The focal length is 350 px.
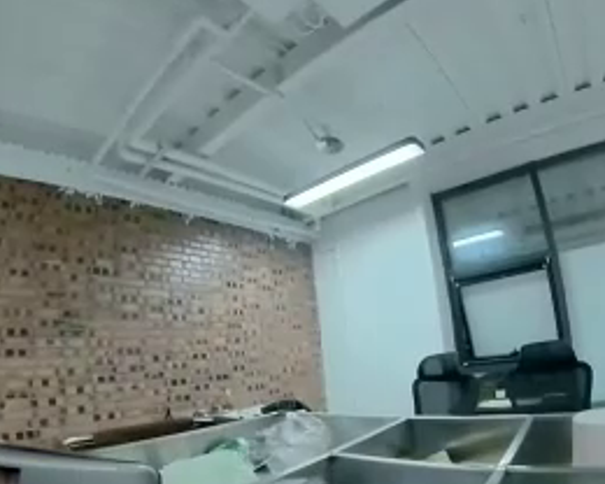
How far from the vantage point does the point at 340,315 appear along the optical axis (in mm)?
3356

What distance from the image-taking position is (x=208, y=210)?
2.916 metres

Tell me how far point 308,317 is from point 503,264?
191.2cm

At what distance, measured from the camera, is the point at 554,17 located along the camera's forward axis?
61.21 inches

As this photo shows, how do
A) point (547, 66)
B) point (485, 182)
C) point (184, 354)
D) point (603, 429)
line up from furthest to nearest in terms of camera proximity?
point (485, 182)
point (184, 354)
point (547, 66)
point (603, 429)

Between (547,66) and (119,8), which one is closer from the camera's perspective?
(119,8)

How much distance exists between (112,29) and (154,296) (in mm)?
1730

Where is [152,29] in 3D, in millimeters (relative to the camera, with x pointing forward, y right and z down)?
(1658, -766, -1112)

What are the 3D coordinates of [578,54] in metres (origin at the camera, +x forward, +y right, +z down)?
(1.775, 1.690, -1.264)

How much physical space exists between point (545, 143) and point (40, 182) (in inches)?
144.75

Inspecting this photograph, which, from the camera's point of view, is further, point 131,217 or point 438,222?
point 438,222

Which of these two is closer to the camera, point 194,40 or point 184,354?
point 194,40

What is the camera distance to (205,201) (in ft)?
9.611

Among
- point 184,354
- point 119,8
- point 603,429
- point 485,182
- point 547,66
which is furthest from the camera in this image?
point 485,182

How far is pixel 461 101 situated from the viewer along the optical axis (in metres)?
2.334

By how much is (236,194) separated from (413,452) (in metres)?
2.906

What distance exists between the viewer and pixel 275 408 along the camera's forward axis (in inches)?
93.04

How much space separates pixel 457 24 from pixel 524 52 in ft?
1.715

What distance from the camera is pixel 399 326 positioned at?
2.894m

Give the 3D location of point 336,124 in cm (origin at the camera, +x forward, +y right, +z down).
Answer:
(257.9, 24.2, -87.4)

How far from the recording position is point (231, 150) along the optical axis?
2.775m

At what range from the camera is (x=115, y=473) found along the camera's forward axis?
13.0 cm

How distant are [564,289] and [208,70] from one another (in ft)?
9.481
